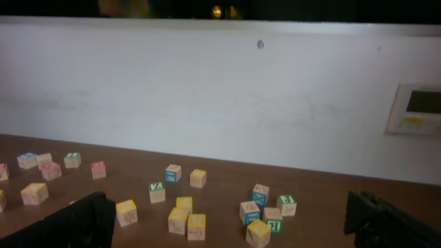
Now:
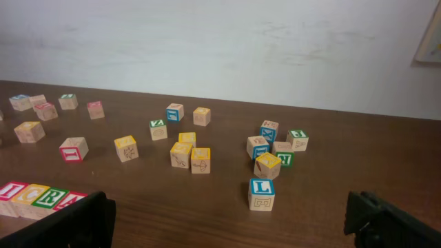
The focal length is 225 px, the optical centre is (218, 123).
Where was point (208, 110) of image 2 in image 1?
[204, 172]
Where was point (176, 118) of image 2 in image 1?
[174, 180]
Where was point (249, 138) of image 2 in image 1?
[241, 204]
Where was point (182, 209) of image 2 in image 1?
out of view
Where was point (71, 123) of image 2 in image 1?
[74, 183]
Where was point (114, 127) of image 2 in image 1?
[115, 188]
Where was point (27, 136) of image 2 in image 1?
[32, 198]
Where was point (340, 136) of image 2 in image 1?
[326, 200]
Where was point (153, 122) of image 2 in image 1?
[152, 186]
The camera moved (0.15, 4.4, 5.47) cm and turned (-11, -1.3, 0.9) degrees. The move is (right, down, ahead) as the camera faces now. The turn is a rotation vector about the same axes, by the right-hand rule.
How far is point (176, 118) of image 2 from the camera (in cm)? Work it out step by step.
Same point in image 1: (174, 180)
Lens distortion: small
Without the rotation = (174, 180) rotated by (11, 1.3, -0.9) degrees = (181, 136)
Parallax in y = 136 − 118 = 18 px
Pixels from centre = 136 − 123 = 13 px
Depth = (focal length × move down − pixels from centre × move ahead) / parallax = (225 × 4.4 − 13 × 5.47) / 18 = (990 − 71.11) / 18 = 918.89 / 18 = 51.0 cm
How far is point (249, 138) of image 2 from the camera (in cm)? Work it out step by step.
Same point in image 1: (241, 204)
Lens distortion: small
Without the rotation = (241, 204) rotated by (11, 1.3, -0.9) degrees = (246, 158)
Parallax in y = 158 − 138 = 20 px
Pixels from centre = 158 − 123 = 35 px
Depth = (focal length × move down − pixels from centre × move ahead) / parallax = (225 × 4.4 − 35 × 5.47) / 20 = (990 − 191.45) / 20 = 798.55 / 20 = 39.9 cm
